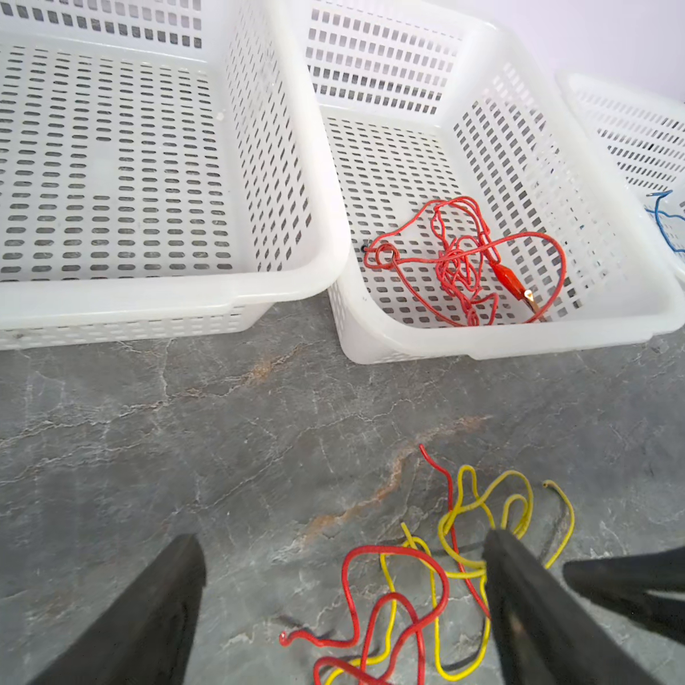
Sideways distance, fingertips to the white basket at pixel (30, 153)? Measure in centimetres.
21.7 cm to the left

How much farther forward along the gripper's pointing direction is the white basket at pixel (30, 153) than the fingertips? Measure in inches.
9.6 in

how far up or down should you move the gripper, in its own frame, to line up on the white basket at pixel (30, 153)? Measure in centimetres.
7.4 cm up

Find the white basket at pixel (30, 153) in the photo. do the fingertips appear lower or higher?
lower

